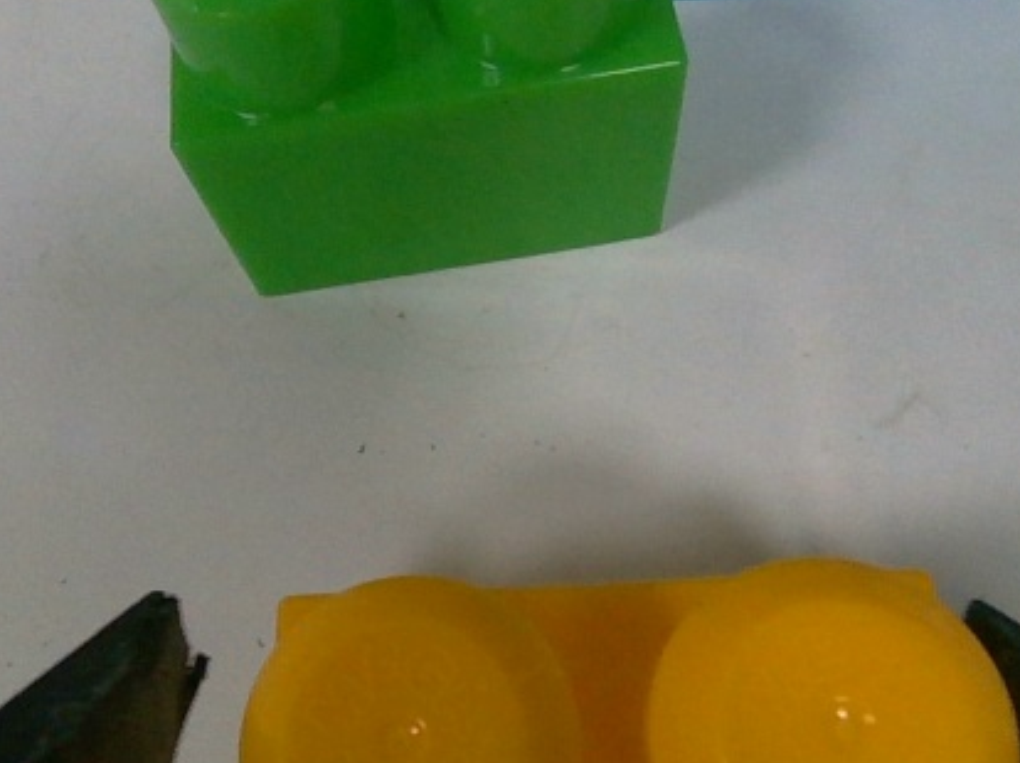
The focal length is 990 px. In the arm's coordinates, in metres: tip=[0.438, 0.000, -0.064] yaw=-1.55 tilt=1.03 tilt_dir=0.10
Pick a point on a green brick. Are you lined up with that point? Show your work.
Green brick: at (425, 82)
Where the gripper would land if lowered straight down: (561, 629)
Offset right in the image ≈ -0.013 m
Offset up in the image ≈ 0.059 m
Image right, in the arm's axes = (cos(yaw), sin(yaw)) = (cos(-1.55), sin(-1.55)) = (0.021, -1.000)
Image up, in the arm's axes = (-sin(yaw), cos(yaw)) = (1.000, 0.021)
Move = offset right × image right + offset up × image up = -0.013 × (0.021, -1.000) + 0.059 × (1.000, 0.021) = (0.059, 0.014) m
Goal = tip + move = (0.438, 0.000) + (0.059, 0.014) = (0.497, 0.014) m
Length of the move = √(0.059² + 0.014²) = 0.061 m
Lined up (within 0.02 m)? 0.061 ≥ 0.02, so no
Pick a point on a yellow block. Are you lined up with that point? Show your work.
Yellow block: at (627, 756)
Where the gripper would land if lowered straight down: (561, 629)
Offset right in the image ≈ 0.005 m
Offset up in the image ≈ -0.015 m
Image right, in the arm's axes = (cos(yaw), sin(yaw)) = (cos(-1.55), sin(-1.55)) = (0.021, -1.000)
Image up, in the arm's axes = (-sin(yaw), cos(yaw)) = (1.000, 0.021)
Move = offset right × image right + offset up × image up = 0.005 × (0.021, -1.000) + (-0.015) × (1.000, 0.021) = (-0.015, -0.005) m
Goal = tip + move = (0.438, 0.000) + (-0.015, -0.005) = (0.423, -0.005) m
Length of the move = √((-0.015)² + (-0.005)²) = 0.016 m
Lined up (within 0.02 m)? 0.016 < 0.02, so yes
